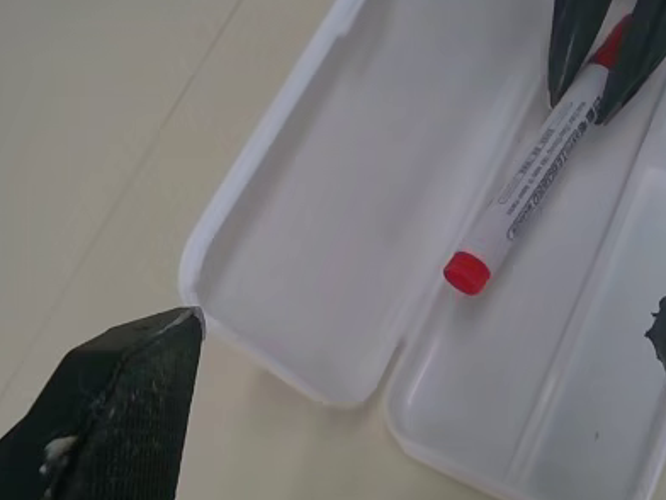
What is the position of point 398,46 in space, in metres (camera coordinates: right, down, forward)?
(0.021, -0.065, 0.216)

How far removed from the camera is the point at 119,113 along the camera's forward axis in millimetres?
372

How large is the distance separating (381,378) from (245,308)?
6.6 centimetres

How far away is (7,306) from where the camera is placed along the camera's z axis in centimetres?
33.5

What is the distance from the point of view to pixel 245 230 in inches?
7.26

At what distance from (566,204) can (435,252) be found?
53 mm

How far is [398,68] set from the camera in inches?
8.59

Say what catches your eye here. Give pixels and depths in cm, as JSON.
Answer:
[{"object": "red marker", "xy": [530, 182], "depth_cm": 22.7}]

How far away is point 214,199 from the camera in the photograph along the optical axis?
17.8 centimetres

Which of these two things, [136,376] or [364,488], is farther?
[364,488]

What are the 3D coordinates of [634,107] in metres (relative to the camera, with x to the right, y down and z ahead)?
(0.117, -0.055, 0.252)

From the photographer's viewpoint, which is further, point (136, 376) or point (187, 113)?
point (187, 113)

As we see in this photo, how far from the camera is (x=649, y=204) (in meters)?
0.234

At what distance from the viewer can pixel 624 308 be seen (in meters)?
0.222

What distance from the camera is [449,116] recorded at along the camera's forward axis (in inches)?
9.51

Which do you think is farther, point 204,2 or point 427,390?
point 204,2

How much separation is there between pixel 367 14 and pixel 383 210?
0.062 metres

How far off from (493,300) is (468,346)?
1.9 cm
